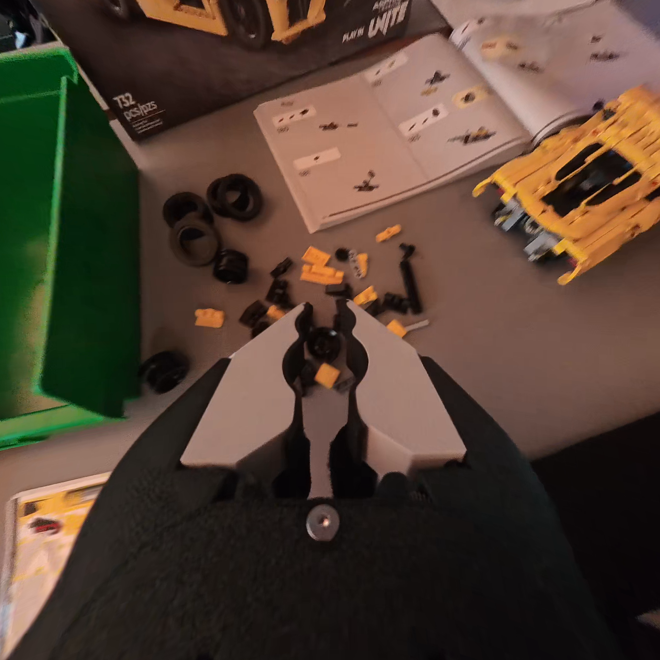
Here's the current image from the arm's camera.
How far off is the spot at pixel (363,318) from the spot at pixel (578,649) (m)?
Best guess: 0.095 meters.

How far off is the spot at pixel (432,63) from the spot at pixel (338,162) (m)?
Best guess: 0.174 meters.

How far off is the spot at pixel (649,622) from the spot at pixel (91,405) (m)?
Best guess: 0.390 meters.

I want to know how far the spot at pixel (432,63) is from the camera. Give it in m.
Its depth is about 0.331 meters.

How far does the spot at pixel (578,649) lie from the point of view of this shot (m)?
0.037 meters.

Range to the spot at pixel (546,52) (m)?
Roughly 0.346 meters from the viewpoint.

